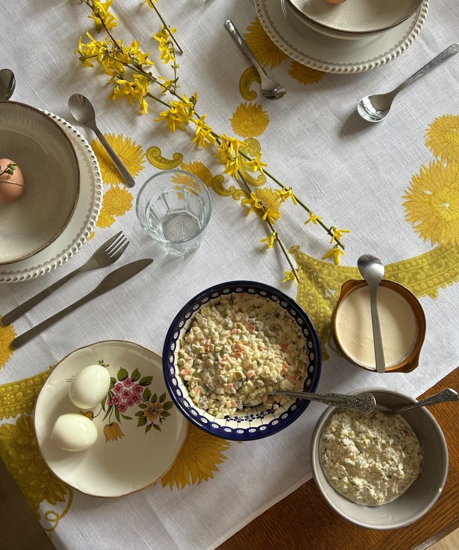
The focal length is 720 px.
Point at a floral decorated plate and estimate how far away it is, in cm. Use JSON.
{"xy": [116, 420], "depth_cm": 90.4}
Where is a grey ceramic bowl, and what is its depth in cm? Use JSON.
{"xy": [414, 492], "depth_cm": 86.9}
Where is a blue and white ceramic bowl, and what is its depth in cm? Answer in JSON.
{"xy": [241, 420], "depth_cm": 86.0}
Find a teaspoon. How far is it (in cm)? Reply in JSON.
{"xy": [373, 281], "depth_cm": 88.5}
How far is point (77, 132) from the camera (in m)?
0.906
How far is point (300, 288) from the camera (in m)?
0.929
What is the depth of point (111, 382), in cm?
90.7
